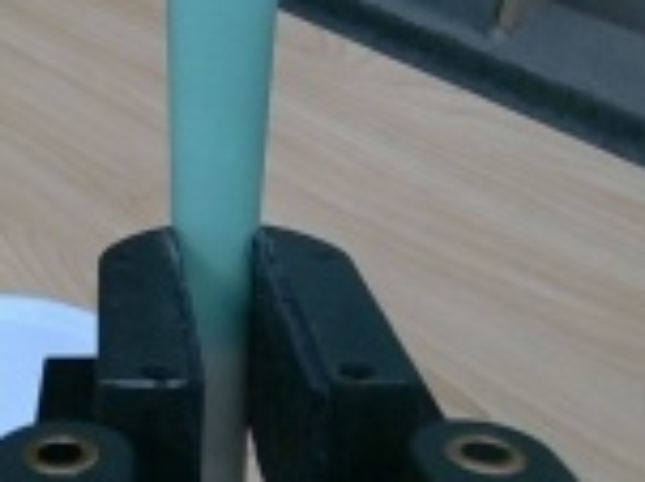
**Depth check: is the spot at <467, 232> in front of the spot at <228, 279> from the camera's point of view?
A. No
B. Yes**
A

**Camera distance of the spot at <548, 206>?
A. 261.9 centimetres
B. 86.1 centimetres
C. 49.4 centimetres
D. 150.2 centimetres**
C

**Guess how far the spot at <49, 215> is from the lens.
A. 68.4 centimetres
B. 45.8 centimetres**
B

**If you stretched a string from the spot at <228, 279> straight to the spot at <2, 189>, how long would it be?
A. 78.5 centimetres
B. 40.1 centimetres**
B

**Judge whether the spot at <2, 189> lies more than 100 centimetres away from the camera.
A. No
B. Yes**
A

